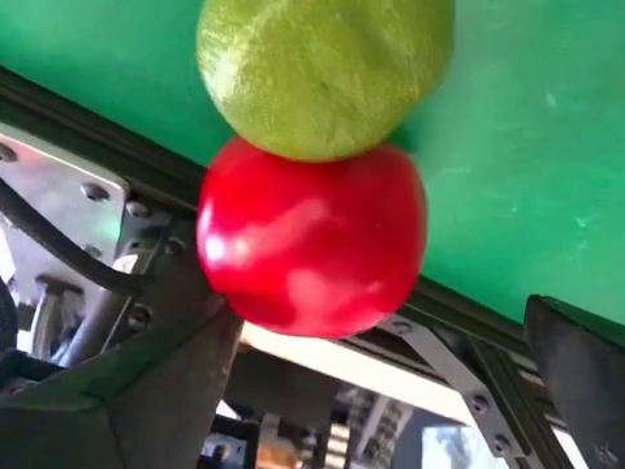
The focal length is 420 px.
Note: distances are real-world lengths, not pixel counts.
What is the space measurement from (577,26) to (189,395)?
11.9cm

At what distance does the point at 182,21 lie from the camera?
0.122 metres

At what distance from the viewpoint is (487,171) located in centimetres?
13.9

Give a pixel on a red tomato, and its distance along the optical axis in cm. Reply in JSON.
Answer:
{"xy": [311, 241], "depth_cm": 10.1}

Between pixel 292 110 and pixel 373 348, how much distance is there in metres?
0.191

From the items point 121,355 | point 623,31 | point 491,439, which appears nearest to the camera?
point 121,355

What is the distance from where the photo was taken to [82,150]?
153 millimetres

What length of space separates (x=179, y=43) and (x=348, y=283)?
3.41 inches

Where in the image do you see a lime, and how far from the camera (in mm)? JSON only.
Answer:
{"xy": [322, 73], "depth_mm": 75}

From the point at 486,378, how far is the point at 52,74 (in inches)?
8.41

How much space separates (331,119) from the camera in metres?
0.081

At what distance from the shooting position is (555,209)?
0.145 m

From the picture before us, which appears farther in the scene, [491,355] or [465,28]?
[491,355]

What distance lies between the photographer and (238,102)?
8.1 centimetres

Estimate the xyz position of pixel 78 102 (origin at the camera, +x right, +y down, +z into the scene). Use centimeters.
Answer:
(-8.3, -4.7, 15.7)

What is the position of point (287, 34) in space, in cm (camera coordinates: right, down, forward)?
(-0.4, -3.4, 7.3)

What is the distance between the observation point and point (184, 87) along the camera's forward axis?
14.1 centimetres

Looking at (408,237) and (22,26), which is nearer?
(408,237)

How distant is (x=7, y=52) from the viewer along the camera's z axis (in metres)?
0.146
